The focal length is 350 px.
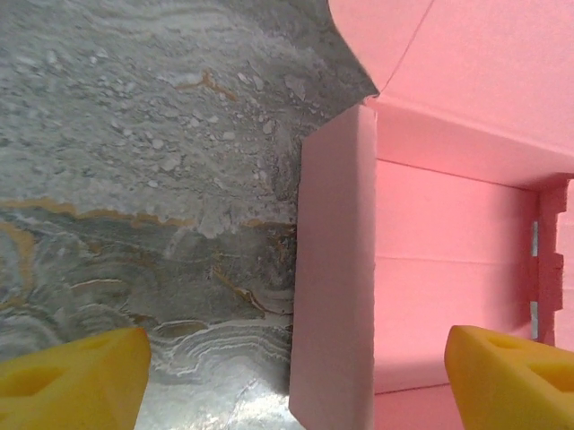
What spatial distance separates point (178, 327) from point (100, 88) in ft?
0.27

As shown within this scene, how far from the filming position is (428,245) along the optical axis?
0.16m

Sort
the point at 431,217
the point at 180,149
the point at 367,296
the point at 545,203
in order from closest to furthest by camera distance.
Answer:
the point at 367,296
the point at 180,149
the point at 431,217
the point at 545,203

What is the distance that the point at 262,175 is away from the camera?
0.13 m

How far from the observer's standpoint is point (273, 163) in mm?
134

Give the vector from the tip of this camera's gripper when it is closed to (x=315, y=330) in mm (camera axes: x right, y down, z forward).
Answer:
(7, 3, 24)

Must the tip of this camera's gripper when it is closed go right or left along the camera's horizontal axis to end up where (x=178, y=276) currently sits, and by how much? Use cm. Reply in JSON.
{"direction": "left", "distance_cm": 3.9}

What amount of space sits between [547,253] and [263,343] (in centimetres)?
16.1

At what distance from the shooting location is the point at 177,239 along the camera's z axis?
11.9 centimetres

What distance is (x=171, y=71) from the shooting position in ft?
0.39

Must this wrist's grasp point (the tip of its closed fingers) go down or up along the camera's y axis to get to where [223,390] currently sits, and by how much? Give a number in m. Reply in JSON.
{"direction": "down", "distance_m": 0.027}

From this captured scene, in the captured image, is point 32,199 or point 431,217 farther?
point 431,217

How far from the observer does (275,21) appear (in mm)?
136

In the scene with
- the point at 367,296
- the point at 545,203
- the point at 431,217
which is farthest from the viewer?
the point at 545,203

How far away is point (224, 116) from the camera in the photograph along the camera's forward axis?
4.97 inches

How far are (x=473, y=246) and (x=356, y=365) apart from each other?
0.11 metres

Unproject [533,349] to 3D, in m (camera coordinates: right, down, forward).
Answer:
(0.051, 0.028, 0.074)

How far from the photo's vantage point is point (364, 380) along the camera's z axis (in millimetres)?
95

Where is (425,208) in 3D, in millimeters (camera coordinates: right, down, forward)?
(63, -3, 164)

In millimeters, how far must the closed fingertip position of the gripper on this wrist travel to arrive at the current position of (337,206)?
43

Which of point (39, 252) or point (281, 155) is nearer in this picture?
point (39, 252)

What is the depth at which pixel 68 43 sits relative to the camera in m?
0.11

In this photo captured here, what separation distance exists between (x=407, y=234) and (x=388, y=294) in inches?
1.11

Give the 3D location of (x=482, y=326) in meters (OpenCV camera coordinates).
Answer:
(0.097, 0.056, 0.177)

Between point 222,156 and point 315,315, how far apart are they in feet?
0.21

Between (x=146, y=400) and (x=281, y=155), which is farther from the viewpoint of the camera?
(x=281, y=155)

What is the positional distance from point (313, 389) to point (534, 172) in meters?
0.14
